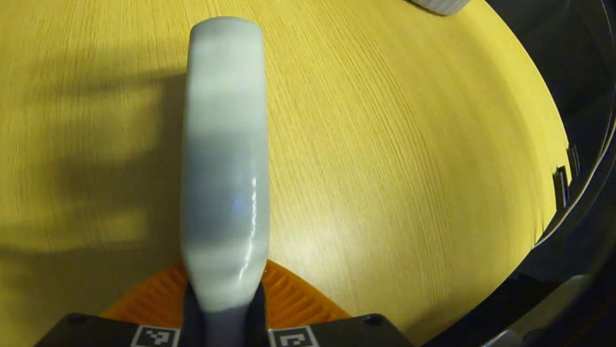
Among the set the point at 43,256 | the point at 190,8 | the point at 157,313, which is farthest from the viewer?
the point at 190,8

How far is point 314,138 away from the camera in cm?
19.9

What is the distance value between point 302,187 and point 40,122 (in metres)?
0.203

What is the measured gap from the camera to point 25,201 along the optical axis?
115 mm

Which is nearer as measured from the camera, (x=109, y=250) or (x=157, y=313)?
(x=157, y=313)

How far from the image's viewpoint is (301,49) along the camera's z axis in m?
0.210

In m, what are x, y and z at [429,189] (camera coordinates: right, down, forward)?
(0.110, 0.020, 0.230)

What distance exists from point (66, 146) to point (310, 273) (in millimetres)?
201

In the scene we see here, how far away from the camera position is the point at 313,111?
0.664ft

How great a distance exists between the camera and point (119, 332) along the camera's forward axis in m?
0.061

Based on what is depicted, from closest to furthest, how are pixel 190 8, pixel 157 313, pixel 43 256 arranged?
pixel 157 313
pixel 43 256
pixel 190 8

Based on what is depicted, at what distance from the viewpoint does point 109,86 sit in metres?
0.149

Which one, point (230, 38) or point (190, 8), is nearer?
point (230, 38)

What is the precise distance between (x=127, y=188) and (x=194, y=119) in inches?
3.52

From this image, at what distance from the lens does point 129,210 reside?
0.145 m

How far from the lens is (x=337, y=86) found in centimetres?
21.5

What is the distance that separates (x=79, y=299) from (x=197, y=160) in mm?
155

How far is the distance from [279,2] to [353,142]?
0.166 meters

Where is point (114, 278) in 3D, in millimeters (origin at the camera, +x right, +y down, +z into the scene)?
(-117, 86, 135)

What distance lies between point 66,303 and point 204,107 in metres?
0.188

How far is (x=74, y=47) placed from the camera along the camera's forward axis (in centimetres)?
13.9

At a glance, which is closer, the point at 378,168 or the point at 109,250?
the point at 109,250

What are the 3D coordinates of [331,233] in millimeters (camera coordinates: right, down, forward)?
(19, 48, 192)
